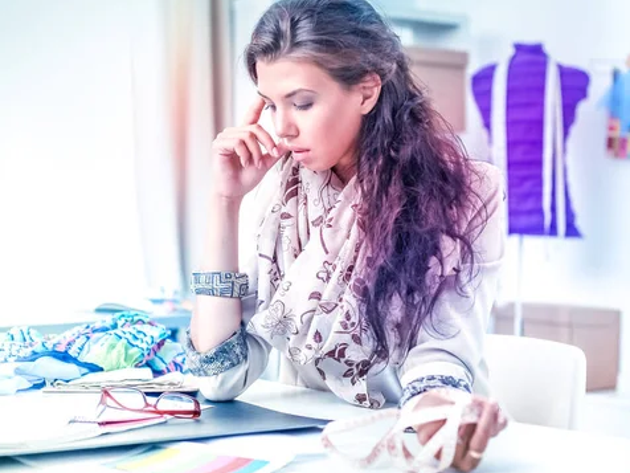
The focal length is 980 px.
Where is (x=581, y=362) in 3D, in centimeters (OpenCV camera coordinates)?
(38, 18, 141)

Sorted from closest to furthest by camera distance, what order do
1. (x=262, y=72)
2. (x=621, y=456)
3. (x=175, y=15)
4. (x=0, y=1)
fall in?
(x=621, y=456)
(x=262, y=72)
(x=0, y=1)
(x=175, y=15)

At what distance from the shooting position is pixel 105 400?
1.21 m

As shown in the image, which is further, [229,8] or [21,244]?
[229,8]

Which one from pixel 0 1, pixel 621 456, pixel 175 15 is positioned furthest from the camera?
pixel 175 15

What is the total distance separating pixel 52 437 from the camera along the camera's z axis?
1.06 metres

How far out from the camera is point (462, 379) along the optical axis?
46.5 inches

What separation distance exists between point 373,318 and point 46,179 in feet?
5.67

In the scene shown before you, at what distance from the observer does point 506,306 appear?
3.42 meters

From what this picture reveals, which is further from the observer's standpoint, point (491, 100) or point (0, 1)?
point (491, 100)

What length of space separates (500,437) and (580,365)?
1.00 feet

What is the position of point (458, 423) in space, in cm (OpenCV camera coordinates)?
(14, 18, 96)

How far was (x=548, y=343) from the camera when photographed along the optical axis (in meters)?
1.45

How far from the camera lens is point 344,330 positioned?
1315mm

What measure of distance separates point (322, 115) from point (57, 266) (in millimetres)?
1709

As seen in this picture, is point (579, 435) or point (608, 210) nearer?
point (579, 435)

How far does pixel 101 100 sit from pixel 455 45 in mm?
1448

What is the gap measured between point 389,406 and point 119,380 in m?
0.40

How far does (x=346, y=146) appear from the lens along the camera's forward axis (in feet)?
4.48

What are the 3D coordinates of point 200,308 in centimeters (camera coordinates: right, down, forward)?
(-17, 10, 142)

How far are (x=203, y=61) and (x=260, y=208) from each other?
73.4 inches

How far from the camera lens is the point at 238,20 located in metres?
3.35

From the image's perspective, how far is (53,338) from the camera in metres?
1.61
